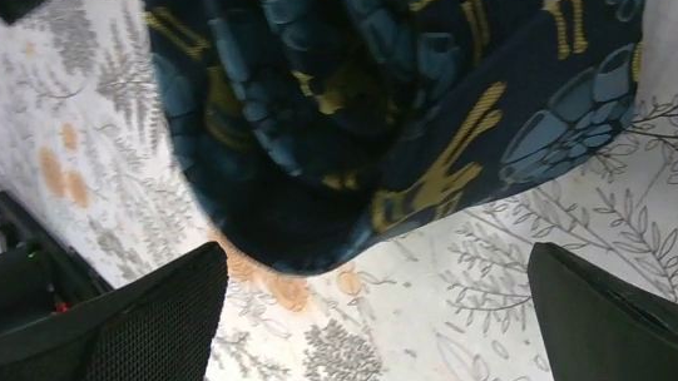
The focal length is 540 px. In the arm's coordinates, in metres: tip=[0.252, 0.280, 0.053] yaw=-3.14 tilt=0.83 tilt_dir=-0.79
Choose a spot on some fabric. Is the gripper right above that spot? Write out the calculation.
Fabric: at (339, 93)
Going straight down, the gripper lands at: (466, 206)
Offset right in the image ≈ -0.027 m
Offset up in the image ≈ 0.040 m
Image right, in the arm's axes = (cos(yaw), sin(yaw)) = (cos(-3.14), sin(-3.14)) = (-1.000, -0.002)
Image up, in the arm's axes = (-sin(yaw), cos(yaw)) = (0.002, -1.000)
Move = offset right · image right + offset up · image up = -0.027 · (-1.000, -0.002) + 0.040 · (0.002, -1.000) = (0.027, -0.040) m
Target = tip + move = (0.252, 0.280) + (0.027, -0.040) = (0.279, 0.240) m
Distance to move = √(0.027² + (-0.040)²) = 0.048 m
Lined up (within 0.02 m)? 0.048 ≥ 0.02, so no
